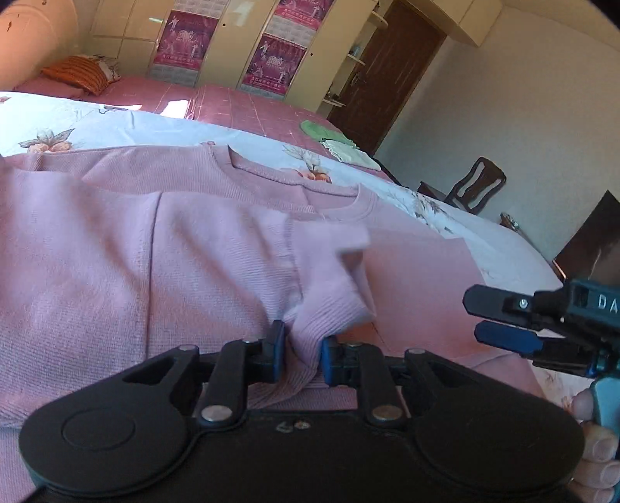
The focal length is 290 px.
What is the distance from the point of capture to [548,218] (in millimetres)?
1625

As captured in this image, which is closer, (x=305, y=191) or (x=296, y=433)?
(x=296, y=433)

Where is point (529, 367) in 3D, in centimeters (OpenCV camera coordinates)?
(26.6, 12.3, 24.5)

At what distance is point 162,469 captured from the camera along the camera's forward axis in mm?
39

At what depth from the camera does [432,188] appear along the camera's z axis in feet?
7.998

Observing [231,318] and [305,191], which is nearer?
[231,318]

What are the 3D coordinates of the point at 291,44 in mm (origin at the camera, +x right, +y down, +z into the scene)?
(-95, -1702, 1772)

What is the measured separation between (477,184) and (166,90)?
252.0cm

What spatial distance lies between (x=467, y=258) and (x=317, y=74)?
229.7cm

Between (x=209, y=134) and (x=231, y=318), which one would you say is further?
(x=209, y=134)

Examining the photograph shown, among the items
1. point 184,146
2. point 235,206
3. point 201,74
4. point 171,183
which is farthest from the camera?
point 201,74

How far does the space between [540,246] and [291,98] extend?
2358 millimetres

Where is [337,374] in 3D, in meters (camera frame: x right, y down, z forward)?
(0.012, 0.040, 0.097)

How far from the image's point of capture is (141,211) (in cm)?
16.2

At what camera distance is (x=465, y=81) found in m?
2.226

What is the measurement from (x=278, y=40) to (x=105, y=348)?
237.8cm

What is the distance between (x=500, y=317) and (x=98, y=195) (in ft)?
0.862

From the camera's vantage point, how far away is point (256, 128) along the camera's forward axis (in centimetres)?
109.3

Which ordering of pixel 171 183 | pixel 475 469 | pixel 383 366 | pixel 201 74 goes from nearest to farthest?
1. pixel 475 469
2. pixel 383 366
3. pixel 171 183
4. pixel 201 74

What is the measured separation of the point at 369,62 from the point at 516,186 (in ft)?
6.205

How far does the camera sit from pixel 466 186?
233.4 centimetres

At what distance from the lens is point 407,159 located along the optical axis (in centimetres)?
302.4

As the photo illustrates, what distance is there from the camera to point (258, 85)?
6.451 feet
